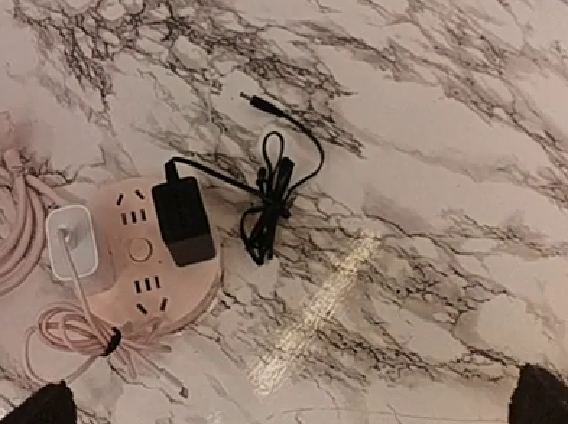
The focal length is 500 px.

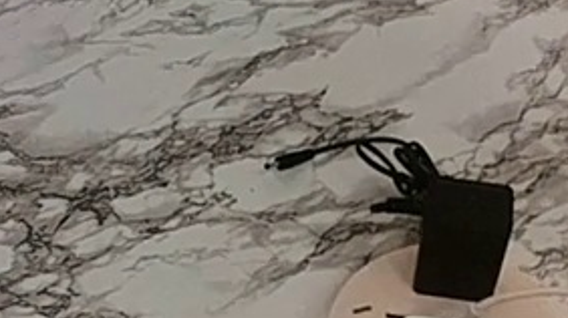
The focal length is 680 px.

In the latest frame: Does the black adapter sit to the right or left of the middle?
right
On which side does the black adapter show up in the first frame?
left
